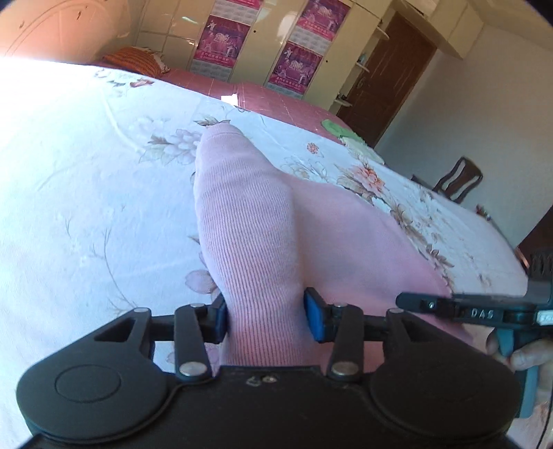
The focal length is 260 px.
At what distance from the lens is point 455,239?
0.48m

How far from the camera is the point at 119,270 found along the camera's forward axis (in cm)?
15.1

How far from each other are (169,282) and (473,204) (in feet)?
9.25

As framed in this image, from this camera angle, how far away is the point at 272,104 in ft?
4.76

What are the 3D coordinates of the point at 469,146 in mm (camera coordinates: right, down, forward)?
(2131, -954, 2021)

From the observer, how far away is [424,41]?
2.13 meters

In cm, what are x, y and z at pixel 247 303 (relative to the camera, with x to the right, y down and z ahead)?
(-1.1, 3.4, 12.6)

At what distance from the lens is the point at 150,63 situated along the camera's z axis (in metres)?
1.18

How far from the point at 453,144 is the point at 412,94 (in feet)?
3.50

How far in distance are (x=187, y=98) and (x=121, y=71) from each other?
14.8cm

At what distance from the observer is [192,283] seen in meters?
0.17

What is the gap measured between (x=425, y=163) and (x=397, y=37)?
64.27 inches

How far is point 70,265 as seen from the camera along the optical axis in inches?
5.28

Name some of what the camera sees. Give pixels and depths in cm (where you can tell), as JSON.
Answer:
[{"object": "pink knit garment", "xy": [262, 238]}, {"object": "floral bedspread", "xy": [86, 180], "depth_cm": 18.4}]

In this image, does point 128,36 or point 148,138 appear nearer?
point 148,138

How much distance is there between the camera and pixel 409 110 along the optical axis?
285.2 cm

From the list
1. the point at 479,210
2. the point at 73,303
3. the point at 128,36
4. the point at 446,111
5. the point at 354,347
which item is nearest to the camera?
the point at 354,347

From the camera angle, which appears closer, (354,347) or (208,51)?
(354,347)
